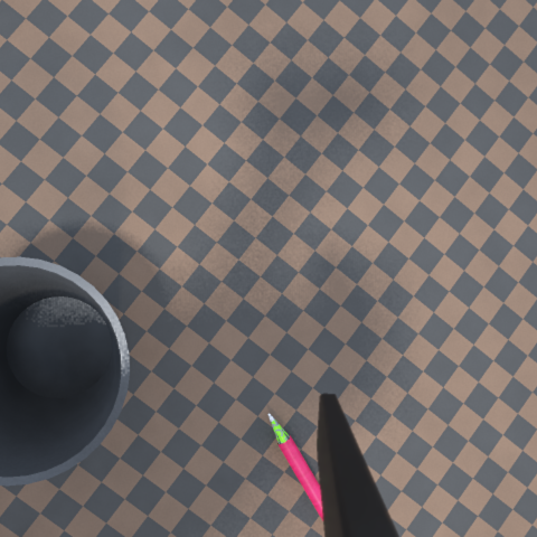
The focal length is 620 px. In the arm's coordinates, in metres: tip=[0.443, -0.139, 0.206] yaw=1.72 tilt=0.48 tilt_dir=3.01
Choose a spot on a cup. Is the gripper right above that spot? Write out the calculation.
Cup: pixel (10, 370)
Spot straight below the gripper: (114, 343)
Gap right in the picture: about -0.052 m
Gap up in the picture: about -0.016 m
Picture right, in the arm's axes = (cos(yaw), sin(yaw)) = (cos(1.72), sin(1.72)) = (-0.149, 0.989)
Picture up, in the arm's axes = (-sin(yaw), cos(yaw)) = (-0.989, -0.149)
Move = gap right * picture right + gap up * picture up = -0.052 * (-0.149, 0.989) + (-0.016) * (-0.989, -0.149) = (0.024, -0.049) m
New position = tip + move = (0.443, -0.139) + (0.024, -0.049) = (0.467, -0.188) m
Length of the move = sqrt(0.024^2 + (-0.049)^2) = 0.055 m
Lined up (within 0.02 m)? 0.055 >= 0.02, so no
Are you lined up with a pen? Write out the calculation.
Pen: pixel (298, 465)
Spot straight below the gripper: (114, 343)
Gap right in the picture: about 0.091 m
Gap up in the picture: about -0.065 m
Picture right, in the arm's axes = (cos(yaw), sin(yaw)) = (cos(1.72), sin(1.72)) = (-0.149, 0.989)
Picture up, in the arm's axes = (-sin(yaw), cos(yaw)) = (-0.989, -0.149)
Move = gap right * picture right + gap up * picture up = 0.091 * (-0.149, 0.989) + (-0.065) * (-0.989, -0.149) = (0.051, 0.100) m
New position = tip + move = (0.443, -0.139) + (0.051, 0.100) = (0.494, -0.039) m
Length of the move = sqrt(0.051^2 + 0.100^2) = 0.112 m
Lined up (within 0.02 m)? 0.112 >= 0.02, so no
